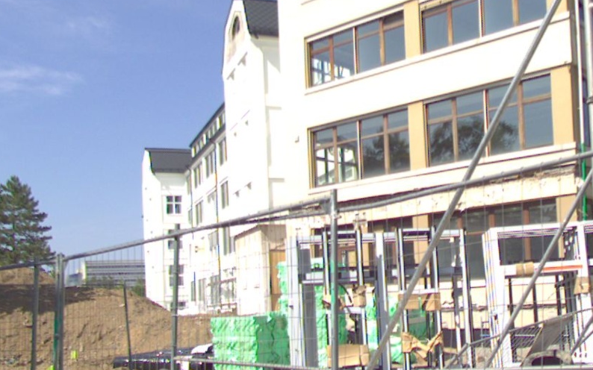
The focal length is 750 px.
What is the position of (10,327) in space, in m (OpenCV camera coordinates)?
(-8.83, 4.35, 23.66)

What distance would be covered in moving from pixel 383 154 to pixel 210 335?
60.1 ft

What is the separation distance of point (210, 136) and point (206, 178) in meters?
5.13

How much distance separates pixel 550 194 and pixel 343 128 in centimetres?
1046

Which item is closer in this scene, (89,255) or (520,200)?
(89,255)

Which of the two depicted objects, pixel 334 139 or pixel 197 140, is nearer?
pixel 334 139

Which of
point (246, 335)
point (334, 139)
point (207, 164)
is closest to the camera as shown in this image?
point (246, 335)

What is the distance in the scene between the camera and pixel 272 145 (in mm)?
45082

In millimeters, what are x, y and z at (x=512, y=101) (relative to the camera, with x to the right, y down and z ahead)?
(1424, -526, 4884)

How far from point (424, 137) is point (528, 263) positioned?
674 inches

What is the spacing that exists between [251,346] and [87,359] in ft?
25.9

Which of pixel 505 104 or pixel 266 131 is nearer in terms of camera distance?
pixel 505 104

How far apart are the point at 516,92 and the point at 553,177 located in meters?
20.7

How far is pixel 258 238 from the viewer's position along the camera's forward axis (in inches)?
1751

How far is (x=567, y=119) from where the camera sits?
79.5 feet

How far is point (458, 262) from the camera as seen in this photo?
1140 centimetres

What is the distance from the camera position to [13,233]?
82279 millimetres

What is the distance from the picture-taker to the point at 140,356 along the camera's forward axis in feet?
67.8

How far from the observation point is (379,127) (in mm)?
31089

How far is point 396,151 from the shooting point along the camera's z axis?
36.5 m

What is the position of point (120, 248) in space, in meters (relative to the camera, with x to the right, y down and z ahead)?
(-1.34, 0.49, 5.88)

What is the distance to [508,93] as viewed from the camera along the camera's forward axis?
16.2 feet

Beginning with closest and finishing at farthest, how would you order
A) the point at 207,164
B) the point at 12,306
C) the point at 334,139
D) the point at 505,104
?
1. the point at 505,104
2. the point at 12,306
3. the point at 334,139
4. the point at 207,164
